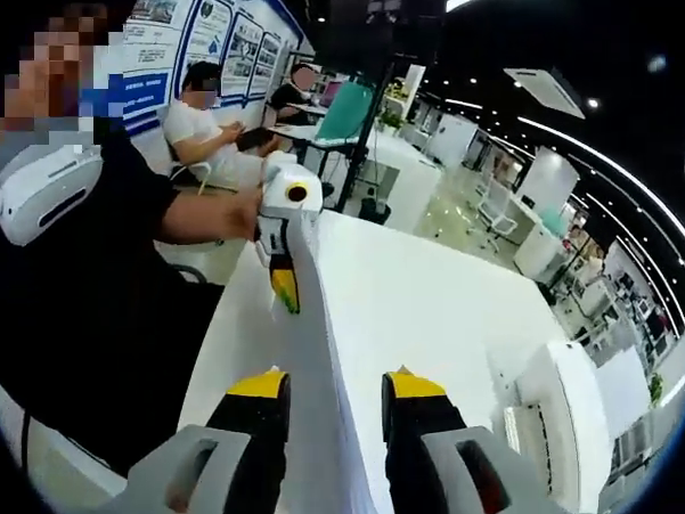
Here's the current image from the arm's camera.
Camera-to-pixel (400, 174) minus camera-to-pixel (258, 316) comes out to 1627 millimetres.
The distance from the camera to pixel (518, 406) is 351 millimetres.
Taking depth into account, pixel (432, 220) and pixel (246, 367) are 3224 millimetres apart.
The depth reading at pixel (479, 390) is 372 millimetres.
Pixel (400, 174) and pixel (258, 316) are 1935 millimetres apart.
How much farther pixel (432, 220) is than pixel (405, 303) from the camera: 2633 millimetres.
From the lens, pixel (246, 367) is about 295 millimetres away.
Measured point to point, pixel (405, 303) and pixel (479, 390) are 253 millimetres apart.
